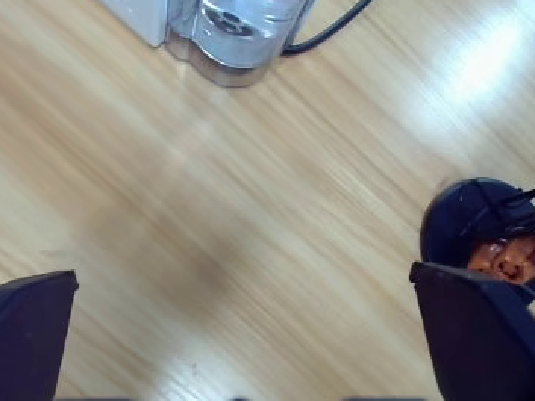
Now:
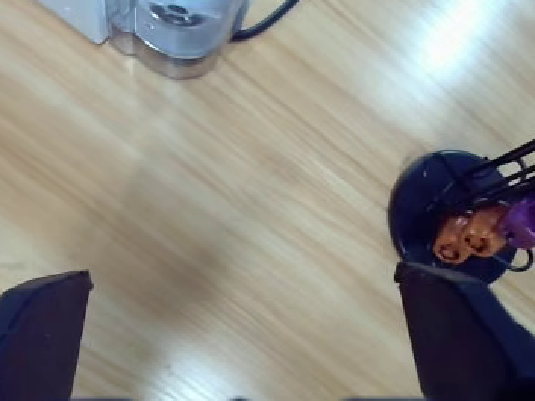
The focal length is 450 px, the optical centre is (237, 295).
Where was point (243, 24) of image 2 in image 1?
[294, 40]
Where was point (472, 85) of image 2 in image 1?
[510, 117]
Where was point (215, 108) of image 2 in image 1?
[260, 117]
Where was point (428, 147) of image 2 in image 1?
[463, 173]
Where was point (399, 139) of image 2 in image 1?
[435, 163]
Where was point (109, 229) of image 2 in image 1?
[148, 225]
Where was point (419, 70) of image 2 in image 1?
[459, 98]
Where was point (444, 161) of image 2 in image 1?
[481, 188]
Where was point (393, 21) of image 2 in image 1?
[438, 49]
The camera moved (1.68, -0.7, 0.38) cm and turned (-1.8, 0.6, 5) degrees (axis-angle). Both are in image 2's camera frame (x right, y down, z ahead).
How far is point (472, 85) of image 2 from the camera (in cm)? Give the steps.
Same point in image 1: (510, 117)
Lens distortion: small
Corrected for the turn = (510, 117) rotated by (1.8, -0.6, -5) degrees = (490, 78)
Disparity in x = 490 - 472 = 18 px
Pixels from centre = 490 - 237 = 253 px
Depth = (focal length × move right - pixels from centre × move ahead) / disparity = (450 × 1.68 - 253 × 0.38) / 18 = (756 - 96.14) / 18 = 659.86 / 18 = 36.7 cm
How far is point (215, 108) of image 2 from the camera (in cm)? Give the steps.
Same point in image 1: (260, 117)
Lens distortion: small
Corrected for the turn = (260, 117) rotated by (1.8, -0.6, -5) degrees = (239, 99)
Disparity in x = 239 - 215 = 24 px
Pixels from centre = 239 - 237 = 2 px
Depth = (focal length × move right - pixels from centre × move ahead) / disparity = (450 × 1.68 - 2 × 0.38) / 24 = (756 - 0.76) / 24 = 755.24 / 24 = 31.5 cm
